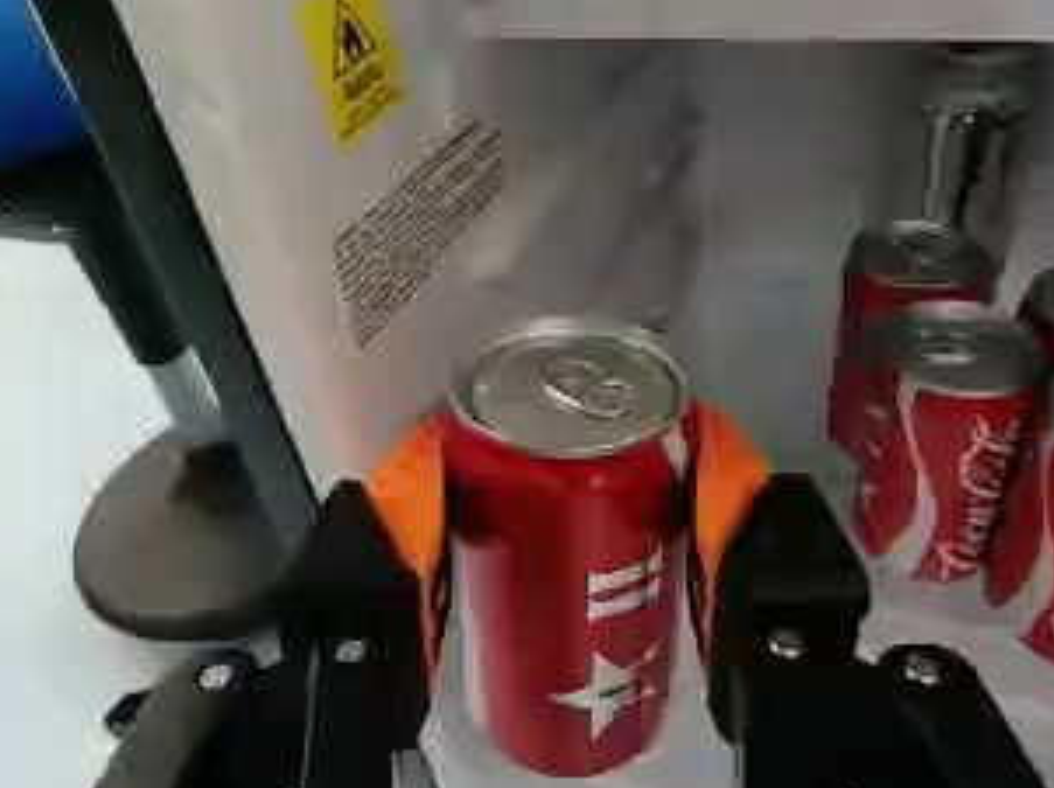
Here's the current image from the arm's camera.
**Question:** Give the depth of the dark can near 961,362 relative to the camera.
**Answer:** About 29.0 cm.

**Question:** how long the dark can near 961,362 in real life
**Answer:** About 10.8 cm.

